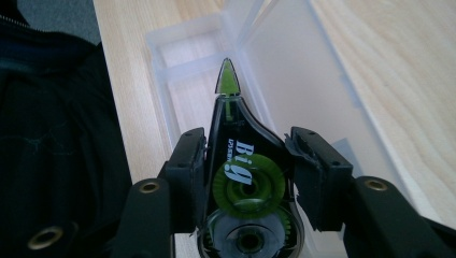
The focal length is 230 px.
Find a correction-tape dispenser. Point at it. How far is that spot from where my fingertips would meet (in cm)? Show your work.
Where the fingertips would meet: pixel (246, 142), depth ≈ 11.2 cm
Correction-tape dispenser: pixel (240, 177), depth ≈ 8.7 cm
Forward = object depth - fingertip depth = 8.7 - 11.2 = -2.5 cm
Right of the fingertips ≈ -0.4 cm
Down from the fingertips ≈ 1.2 cm
Straight-line distance = √(forward² + right² + down²) = √((-2.5)² + (-0.4)² + 1.2²) = 2.8 cm
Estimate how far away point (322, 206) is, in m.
0.073
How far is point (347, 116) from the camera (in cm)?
19.8
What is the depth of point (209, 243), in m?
0.090
